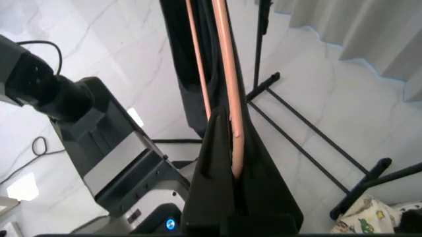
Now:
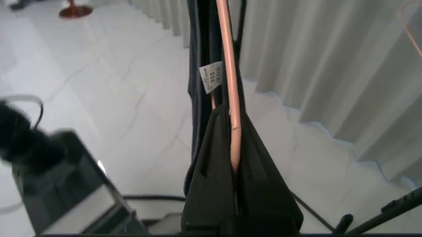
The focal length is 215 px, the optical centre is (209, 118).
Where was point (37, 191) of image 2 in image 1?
[74, 137]
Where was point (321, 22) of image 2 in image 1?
out of view
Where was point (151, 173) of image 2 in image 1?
[180, 118]
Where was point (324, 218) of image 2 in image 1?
[358, 161]
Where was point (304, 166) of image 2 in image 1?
[341, 109]
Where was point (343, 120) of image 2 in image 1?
[396, 55]
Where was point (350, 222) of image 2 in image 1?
[388, 165]
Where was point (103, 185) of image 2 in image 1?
[134, 132]
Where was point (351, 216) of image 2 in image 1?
[389, 159]
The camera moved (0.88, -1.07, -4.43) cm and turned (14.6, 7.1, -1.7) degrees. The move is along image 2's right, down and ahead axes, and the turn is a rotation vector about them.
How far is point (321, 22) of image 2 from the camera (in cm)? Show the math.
Same point in image 1: out of view, so can't triangulate
Depth ≈ 112.4 cm
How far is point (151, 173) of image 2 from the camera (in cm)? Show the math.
Same point in image 1: (180, 118)
Lens distortion: small
Corrected for the turn = (180, 118) rotated by (-14.6, -7.1, 1.7) degrees = (150, 173)
Shift in x = 150 - 151 = -1 px, too small to triangulate
Depth ≈ 126.2 cm
